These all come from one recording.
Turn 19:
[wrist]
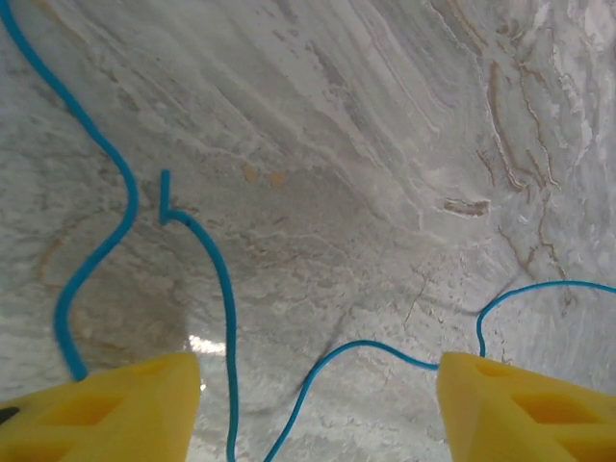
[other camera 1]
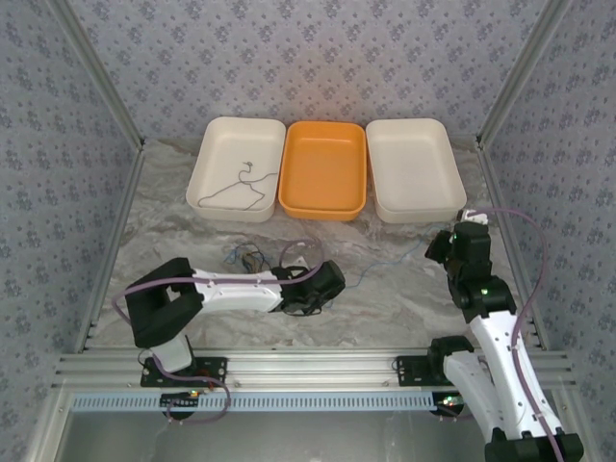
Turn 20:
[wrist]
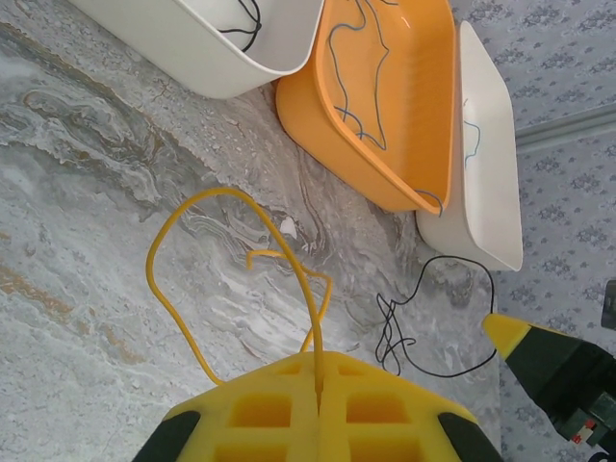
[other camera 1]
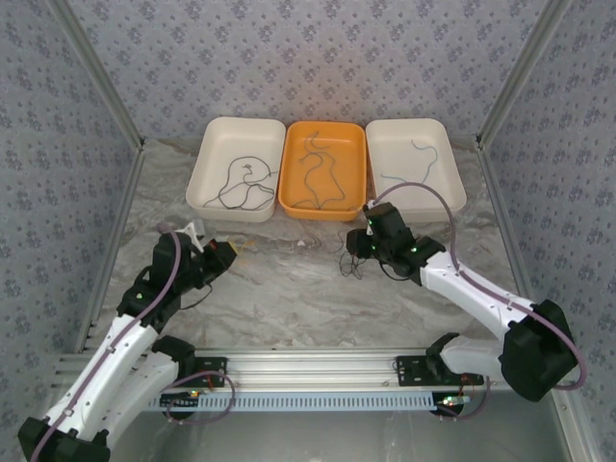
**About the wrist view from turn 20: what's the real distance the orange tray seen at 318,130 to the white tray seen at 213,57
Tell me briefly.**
Best guess: 0.111 m.

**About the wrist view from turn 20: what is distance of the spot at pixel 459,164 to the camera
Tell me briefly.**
About 0.485 m from the camera.

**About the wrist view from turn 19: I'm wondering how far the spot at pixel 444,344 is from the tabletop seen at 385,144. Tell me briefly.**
My estimate is 0.089 m.

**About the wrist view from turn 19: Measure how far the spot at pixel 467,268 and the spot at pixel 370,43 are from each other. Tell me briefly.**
Somewhere around 0.092 m.

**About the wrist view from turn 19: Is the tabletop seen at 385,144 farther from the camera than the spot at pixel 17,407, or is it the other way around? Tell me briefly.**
It's the tabletop seen at 385,144.

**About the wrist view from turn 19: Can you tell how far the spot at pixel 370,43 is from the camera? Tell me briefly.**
About 0.103 m.

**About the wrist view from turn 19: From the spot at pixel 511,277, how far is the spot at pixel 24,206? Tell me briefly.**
Roughly 0.172 m.

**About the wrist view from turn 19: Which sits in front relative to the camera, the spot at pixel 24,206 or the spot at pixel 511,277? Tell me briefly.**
That would be the spot at pixel 24,206.

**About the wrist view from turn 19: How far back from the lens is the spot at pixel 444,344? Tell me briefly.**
0.154 m, roughly.

